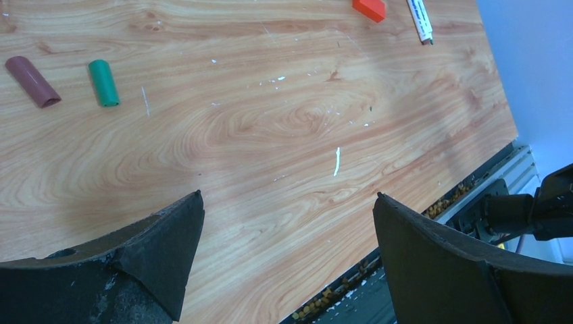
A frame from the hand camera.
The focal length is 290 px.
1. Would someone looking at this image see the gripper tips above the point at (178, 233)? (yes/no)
yes
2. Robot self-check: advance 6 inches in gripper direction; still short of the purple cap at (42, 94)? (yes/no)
no
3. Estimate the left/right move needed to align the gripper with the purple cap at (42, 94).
left: 0.153 meters
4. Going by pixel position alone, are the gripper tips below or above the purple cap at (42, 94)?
below
